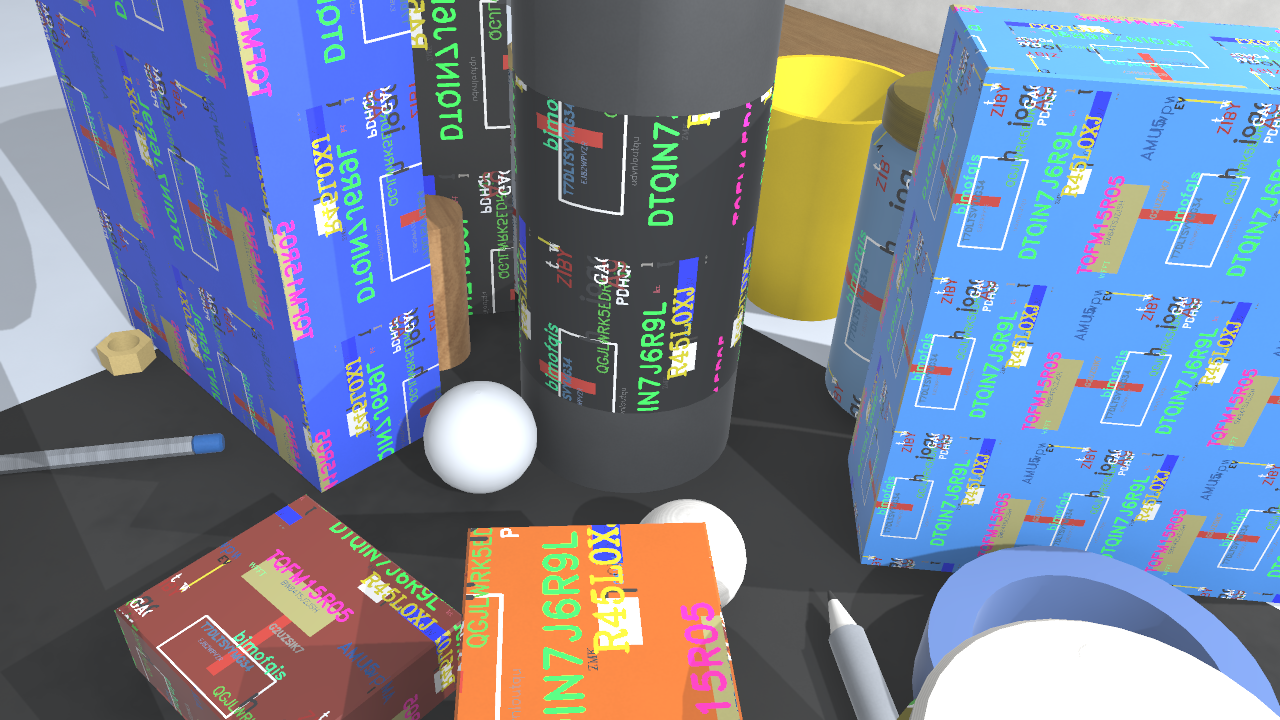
- Estimate the true distance between the nut located at [126, 352] and the cup located at [813, 181]. Give it in centimetres.
- 30.8 centimetres
- depth from camera for the nut located at [126, 352]
Give it in centimetres.
- About 43.7 centimetres from the camera.
- From the box located at [295, 628], how far is the point at [629, 513], in centimetres?
- That's roughly 13.2 centimetres.
